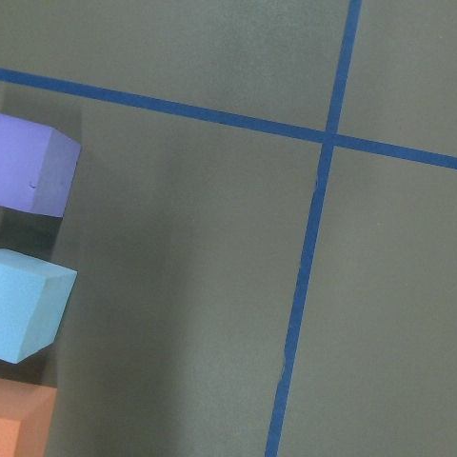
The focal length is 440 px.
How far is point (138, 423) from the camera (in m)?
0.354
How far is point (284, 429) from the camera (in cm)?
36.0
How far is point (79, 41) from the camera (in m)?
0.360
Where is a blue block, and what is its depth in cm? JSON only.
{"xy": [7, 295], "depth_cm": 29.0}
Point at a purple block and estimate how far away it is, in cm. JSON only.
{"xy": [11, 162], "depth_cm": 29.5}
